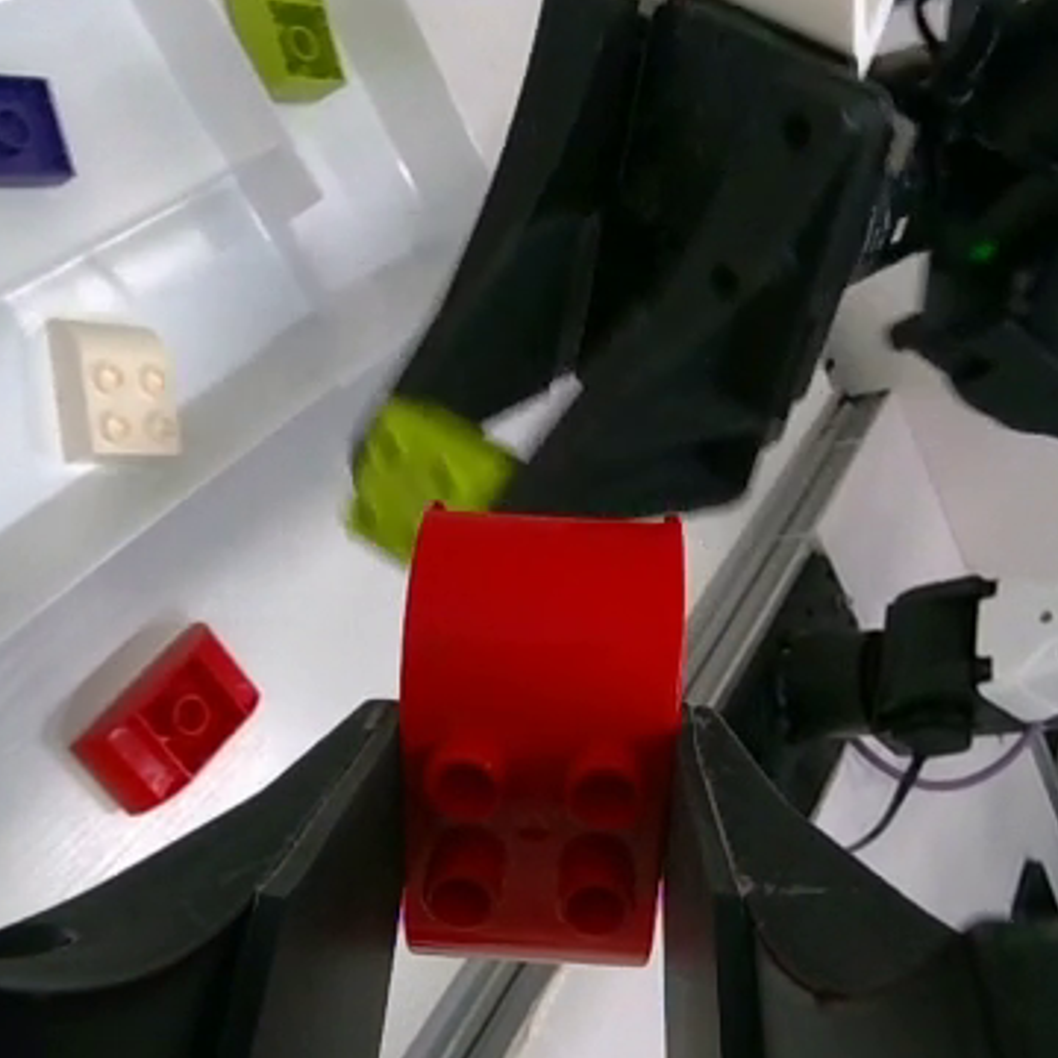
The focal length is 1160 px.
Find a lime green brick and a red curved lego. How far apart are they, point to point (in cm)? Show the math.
Lime green brick: pixel (280, 19), depth ≈ 44.6 cm
Red curved lego: pixel (542, 650), depth ≈ 13.1 cm
Difference in the image plane ≈ 25.7 cm
Depth difference = 44.6 - 13.1 = 31.5 cm
Total distance = √(difference in the image plane² + depth difference²) = √(25.7² + 31.5²) = 40.7 cm
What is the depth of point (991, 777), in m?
0.968
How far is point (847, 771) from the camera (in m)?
0.763
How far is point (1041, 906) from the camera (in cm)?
102.2
